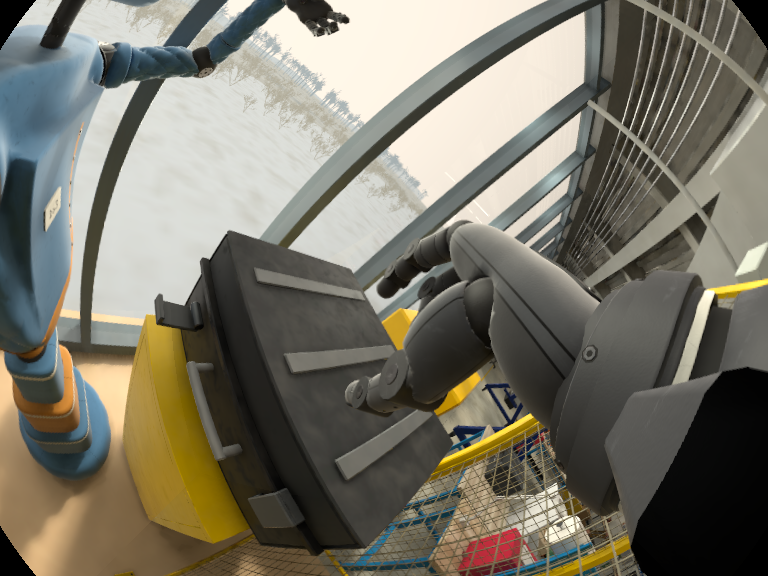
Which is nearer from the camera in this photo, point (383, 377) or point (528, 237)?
point (383, 377)

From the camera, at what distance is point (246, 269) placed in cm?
38.0

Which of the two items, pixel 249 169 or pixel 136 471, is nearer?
pixel 136 471

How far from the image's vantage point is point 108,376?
953 mm

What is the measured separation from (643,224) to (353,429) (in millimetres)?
5198

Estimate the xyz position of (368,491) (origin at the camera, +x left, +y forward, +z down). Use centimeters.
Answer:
(1.9, 27.5, 25.5)

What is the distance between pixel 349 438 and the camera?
0.321m

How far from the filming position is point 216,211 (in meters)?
3.266

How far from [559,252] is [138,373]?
7.822m

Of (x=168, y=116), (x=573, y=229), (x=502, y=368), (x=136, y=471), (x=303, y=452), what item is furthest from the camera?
(x=573, y=229)

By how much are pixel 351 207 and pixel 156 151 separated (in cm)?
730.0

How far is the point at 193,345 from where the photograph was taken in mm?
423

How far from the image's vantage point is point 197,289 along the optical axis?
1.430 feet

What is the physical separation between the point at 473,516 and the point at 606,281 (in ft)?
24.762

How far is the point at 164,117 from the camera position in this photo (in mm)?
3259

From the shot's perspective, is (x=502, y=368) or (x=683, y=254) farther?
(x=683, y=254)

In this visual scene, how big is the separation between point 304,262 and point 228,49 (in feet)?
1.967

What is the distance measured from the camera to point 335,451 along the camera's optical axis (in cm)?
28.8

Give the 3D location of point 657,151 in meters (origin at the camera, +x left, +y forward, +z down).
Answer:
(-3.354, 1.803, -1.674)

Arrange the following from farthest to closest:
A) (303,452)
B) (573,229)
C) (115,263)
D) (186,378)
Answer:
(573,229), (115,263), (186,378), (303,452)

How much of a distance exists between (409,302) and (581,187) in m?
3.056

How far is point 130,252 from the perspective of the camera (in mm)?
1772

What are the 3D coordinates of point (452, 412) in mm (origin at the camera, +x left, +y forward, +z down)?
(-1194, 4309, 2171)
